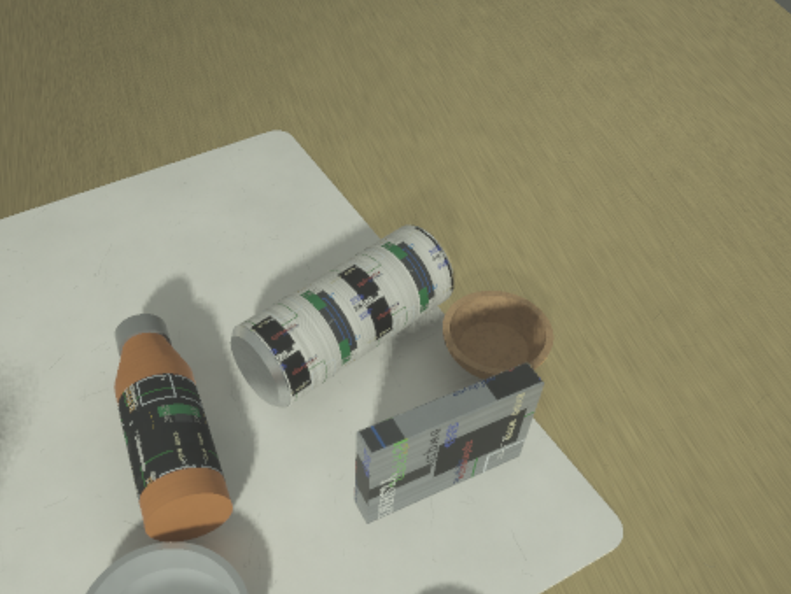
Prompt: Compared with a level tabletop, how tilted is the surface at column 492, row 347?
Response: Roughly 0 deg

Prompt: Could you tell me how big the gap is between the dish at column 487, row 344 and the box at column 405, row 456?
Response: Roughly 1.1 in

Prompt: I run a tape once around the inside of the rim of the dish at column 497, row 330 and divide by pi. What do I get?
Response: Roughly 2.2 in

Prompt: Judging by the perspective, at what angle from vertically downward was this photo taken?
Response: Roughly 43 deg

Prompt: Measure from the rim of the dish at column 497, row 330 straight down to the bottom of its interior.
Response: Roughly 0.6 in

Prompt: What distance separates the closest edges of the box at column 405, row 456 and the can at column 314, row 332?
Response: Roughly 2.4 in

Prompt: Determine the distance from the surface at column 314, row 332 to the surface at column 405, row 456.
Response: Roughly 3.7 in

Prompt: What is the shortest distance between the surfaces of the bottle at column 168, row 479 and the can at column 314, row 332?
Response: Roughly 1.0 in

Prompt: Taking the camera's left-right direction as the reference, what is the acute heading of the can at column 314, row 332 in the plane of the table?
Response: Roughly 43 deg

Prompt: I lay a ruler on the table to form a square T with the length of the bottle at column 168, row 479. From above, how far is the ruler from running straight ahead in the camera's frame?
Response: Roughly 68 deg

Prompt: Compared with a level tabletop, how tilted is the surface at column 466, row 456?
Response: Roughly 90 deg

